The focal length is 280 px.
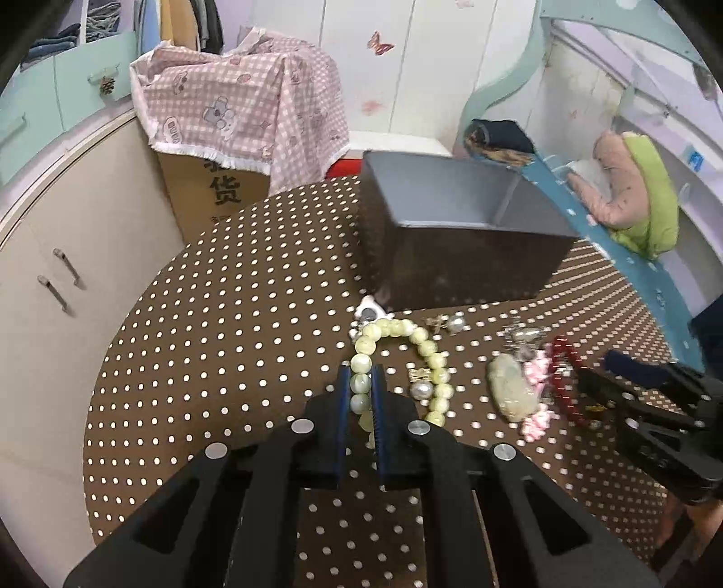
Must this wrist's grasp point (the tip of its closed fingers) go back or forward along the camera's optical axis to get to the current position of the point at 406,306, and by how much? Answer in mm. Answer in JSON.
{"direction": "forward", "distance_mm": 48}

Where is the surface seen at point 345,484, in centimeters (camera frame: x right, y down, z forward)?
(-0.9, 8.7, 11.5)

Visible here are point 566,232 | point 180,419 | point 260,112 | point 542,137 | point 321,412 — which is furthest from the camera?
point 542,137

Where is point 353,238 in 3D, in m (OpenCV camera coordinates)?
(-0.008, -0.053, 0.222)

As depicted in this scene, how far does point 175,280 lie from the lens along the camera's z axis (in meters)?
0.178

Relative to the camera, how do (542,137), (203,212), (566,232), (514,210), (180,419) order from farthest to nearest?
(542,137)
(203,212)
(514,210)
(566,232)
(180,419)

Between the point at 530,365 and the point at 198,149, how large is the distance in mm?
830

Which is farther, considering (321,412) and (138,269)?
(138,269)

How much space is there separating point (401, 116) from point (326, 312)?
1.463 m

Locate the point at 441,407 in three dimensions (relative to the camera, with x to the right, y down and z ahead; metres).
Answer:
(0.041, 0.055, 0.137)

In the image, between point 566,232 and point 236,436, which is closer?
point 236,436

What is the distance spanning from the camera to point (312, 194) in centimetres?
26.1

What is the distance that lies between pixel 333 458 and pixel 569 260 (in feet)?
1.015

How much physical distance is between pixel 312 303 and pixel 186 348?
88 mm

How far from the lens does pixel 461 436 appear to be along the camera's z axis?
5.25 inches

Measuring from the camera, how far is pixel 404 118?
123.6 cm

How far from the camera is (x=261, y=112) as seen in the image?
52.3cm

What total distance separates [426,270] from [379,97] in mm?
1420

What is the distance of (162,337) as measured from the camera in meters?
0.149

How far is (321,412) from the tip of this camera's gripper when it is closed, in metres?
0.050

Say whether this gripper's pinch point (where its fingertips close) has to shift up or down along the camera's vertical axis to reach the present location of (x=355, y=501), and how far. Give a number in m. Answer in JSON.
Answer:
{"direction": "down", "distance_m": 0.060}

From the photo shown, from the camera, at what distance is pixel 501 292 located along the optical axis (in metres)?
0.186

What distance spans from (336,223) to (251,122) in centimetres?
53.2

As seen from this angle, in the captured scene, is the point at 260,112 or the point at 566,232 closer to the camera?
the point at 566,232

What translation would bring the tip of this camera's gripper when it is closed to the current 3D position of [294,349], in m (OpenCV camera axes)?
(-0.039, -0.008, 0.027)

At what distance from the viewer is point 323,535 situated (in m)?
0.097

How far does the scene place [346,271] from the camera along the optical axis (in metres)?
0.199
